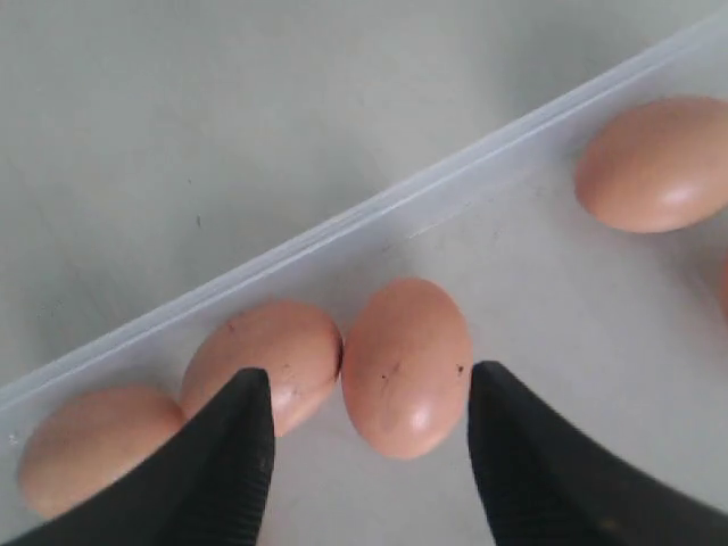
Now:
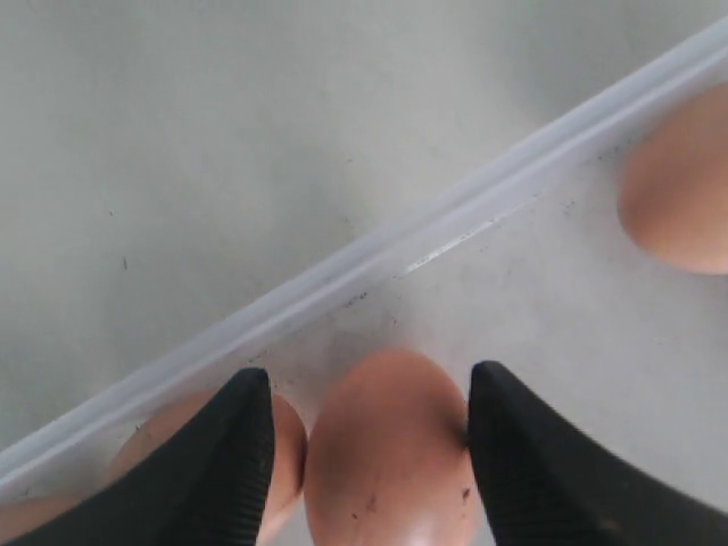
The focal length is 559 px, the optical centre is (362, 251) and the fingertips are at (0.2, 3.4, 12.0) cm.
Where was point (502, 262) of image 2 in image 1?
[489, 227]
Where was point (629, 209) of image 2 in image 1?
[582, 186]
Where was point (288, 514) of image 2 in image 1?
[327, 393]
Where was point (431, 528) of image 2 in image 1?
[436, 387]
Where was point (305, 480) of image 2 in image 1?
[342, 366]
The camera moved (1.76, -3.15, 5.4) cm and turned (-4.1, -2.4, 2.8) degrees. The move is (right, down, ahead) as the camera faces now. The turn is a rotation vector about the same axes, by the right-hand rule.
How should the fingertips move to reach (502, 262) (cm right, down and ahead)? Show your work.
Match in image 1: (489, 227)
Lens distortion: small
Without the rotation = (489, 227) rotated by (4.1, 2.4, -2.8) degrees = (512, 179)
Disparity in y = 179 - 262 = -83 px
Pixels from centre = 179 - 251 = -72 px
Depth = (focal length * move down - pixels from centre * move ahead) / disparity = (559 * (-3.15) - (-72) * 5.4) / (-83) = (-1760.85 - (-388.8)) / (-83) = -1372.05 / (-83) = 16.5 cm
Right of the camera = (x - centre x) * depth / focal length = (502 - 362) * 16.5 / 559 = 4.1 cm
Down from the camera = (y - centre y) * depth / focal length = (262 - 251) * 16.5 / 559 = 0.3 cm
Offset = (right, down, depth) - fingertips = (4.1, 0.3, 16.5) - (0.2, 3.4, 12.0) = (3.9, -3.1, 4.5) cm
Would closing now pinch that exact spot? no
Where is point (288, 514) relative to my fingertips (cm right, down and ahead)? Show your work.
Match in image 1: (327, 393)
Lens distortion: small
Without the rotation = (327, 393) rotated by (4.1, 2.4, -2.8) degrees = (357, 352)
Disparity in y = 352 - 514 = -162 px
Pixels from centre = 352 - 251 = 101 px
Depth = (focal length * move down - pixels from centre * move ahead) / disparity = (559 * (-3.15) - 101 * 5.4) / (-162) = (-1760.85 - 545.4) / (-162) = -2306.25 / (-162) = 14.2 cm
Right of the camera = (x - centre x) * depth / focal length = (288 - 362) * 14.2 / 559 = -1.9 cm
Down from the camera = (y - centre y) * depth / focal length = (514 - 251) * 14.2 / 559 = 6.7 cm
Offset = (right, down, depth) - fingertips = (-1.9, 6.7, 14.2) - (0.2, 3.4, 12.0) = (-2.1, 3.3, 2.2) cm
Would closing now pinch that exact spot? no
